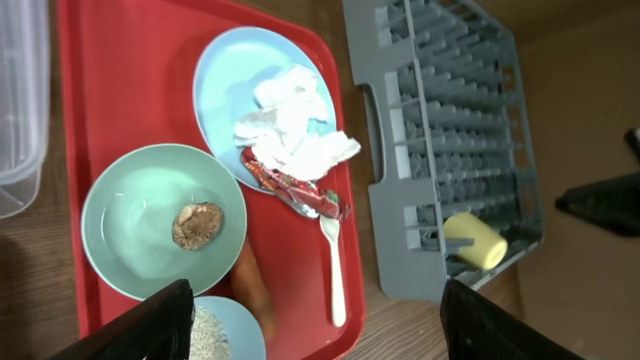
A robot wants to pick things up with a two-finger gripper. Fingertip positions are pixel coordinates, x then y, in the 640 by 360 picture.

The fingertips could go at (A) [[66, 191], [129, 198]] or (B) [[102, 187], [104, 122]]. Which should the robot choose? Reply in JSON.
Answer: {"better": "A", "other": "finger_hits_object"}

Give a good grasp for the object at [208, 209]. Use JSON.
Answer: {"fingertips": [[151, 137], [152, 188]]}

